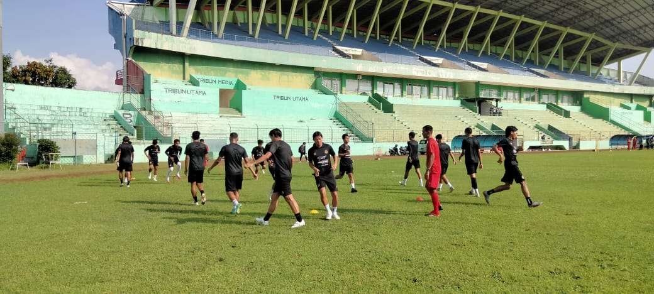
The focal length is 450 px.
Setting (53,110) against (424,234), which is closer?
(424,234)

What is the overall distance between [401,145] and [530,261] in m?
37.5

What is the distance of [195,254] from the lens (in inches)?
257

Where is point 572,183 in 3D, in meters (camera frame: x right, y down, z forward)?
(8.35, 1.25, 15.40)

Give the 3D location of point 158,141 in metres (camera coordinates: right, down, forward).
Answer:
(-11.83, -0.42, 31.86)

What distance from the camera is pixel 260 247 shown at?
6.91 metres

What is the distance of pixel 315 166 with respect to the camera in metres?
9.60

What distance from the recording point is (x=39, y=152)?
87.5 feet

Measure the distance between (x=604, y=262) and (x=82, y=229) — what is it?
8.48 meters

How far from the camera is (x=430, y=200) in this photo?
472 inches

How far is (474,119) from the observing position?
2122 inches

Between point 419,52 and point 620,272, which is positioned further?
point 419,52

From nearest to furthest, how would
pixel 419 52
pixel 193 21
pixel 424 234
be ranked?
pixel 424 234 < pixel 193 21 < pixel 419 52

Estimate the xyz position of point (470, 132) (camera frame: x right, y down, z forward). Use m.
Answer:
(4.16, -0.41, 13.12)

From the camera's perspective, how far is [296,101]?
1699 inches

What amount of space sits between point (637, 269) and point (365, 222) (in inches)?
179

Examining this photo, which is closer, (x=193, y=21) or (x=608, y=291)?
(x=608, y=291)

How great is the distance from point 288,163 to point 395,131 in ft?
120

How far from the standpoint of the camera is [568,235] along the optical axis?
24.4 feet

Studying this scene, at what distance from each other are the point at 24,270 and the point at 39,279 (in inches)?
22.0

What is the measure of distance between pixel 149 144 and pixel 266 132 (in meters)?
9.35

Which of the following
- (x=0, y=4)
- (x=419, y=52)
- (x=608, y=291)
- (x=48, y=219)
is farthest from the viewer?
(x=419, y=52)

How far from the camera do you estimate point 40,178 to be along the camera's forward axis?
2006 cm
